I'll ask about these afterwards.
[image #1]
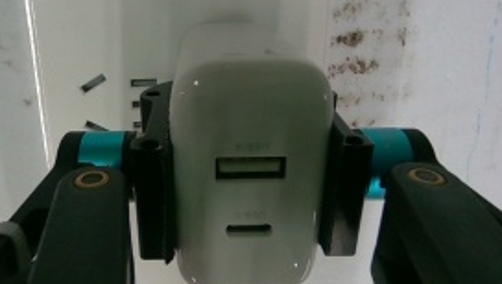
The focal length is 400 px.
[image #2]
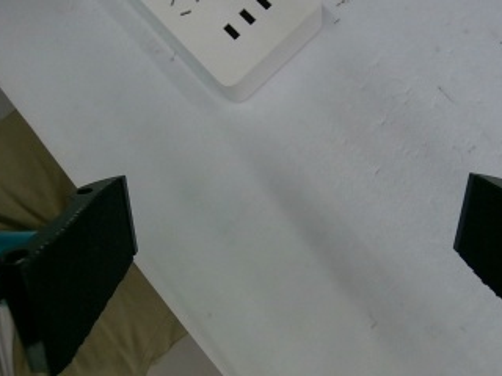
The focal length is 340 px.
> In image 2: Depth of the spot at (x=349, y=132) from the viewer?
around 23.1 centimetres
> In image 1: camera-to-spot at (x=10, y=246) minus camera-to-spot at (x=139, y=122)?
around -5.3 centimetres
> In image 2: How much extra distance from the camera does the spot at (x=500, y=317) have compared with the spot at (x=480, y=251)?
around 11.4 centimetres
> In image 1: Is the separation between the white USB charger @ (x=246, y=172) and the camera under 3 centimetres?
no
